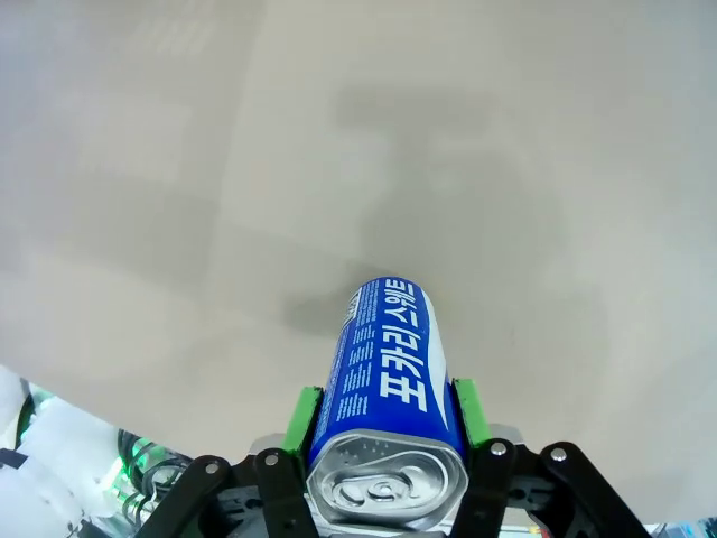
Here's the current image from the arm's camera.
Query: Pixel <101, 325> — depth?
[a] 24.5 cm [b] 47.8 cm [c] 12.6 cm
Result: [a] 24.5 cm
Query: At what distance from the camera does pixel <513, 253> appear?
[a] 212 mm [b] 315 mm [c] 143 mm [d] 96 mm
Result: [a] 212 mm
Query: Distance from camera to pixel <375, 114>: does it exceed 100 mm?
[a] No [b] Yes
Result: [b] Yes
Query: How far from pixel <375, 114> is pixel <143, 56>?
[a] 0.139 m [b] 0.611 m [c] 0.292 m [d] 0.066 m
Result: [a] 0.139 m
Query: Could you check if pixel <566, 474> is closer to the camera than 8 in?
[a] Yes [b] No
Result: [a] Yes
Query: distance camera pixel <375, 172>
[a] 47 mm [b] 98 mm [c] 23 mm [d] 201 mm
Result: [d] 201 mm
